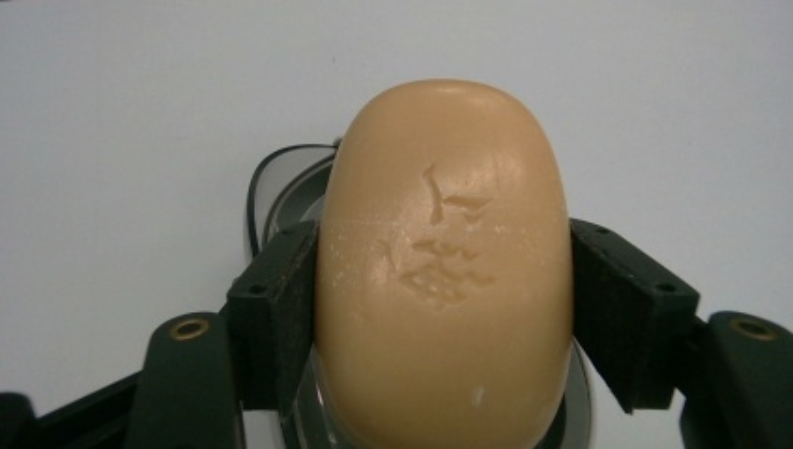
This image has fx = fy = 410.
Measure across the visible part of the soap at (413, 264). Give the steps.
Actual size ≈ 5.3 cm
Opposite edges: (318, 264), (571, 264)
Size in pixels = 571 − 318 = 253 px
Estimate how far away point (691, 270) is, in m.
0.187
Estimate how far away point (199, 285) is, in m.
0.168
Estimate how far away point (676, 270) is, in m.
0.186
